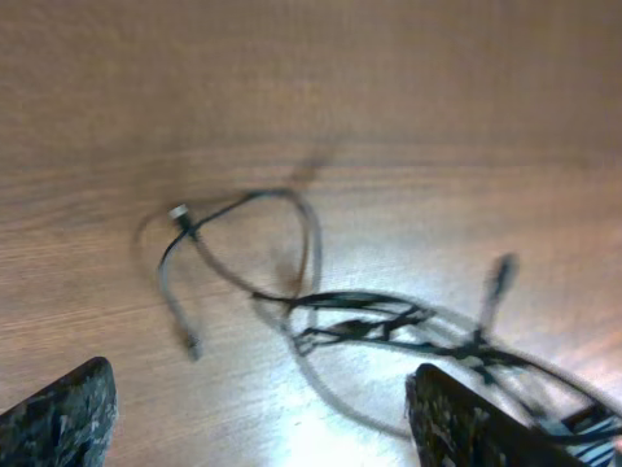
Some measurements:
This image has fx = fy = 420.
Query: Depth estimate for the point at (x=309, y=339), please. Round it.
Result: 35 cm
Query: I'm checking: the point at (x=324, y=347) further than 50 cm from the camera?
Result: nope
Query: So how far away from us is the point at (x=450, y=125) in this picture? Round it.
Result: 39 cm
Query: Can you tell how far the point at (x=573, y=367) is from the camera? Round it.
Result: 55 cm
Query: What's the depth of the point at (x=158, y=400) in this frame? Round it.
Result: 29 cm
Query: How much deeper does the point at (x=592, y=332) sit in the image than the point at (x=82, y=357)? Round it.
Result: 30 cm
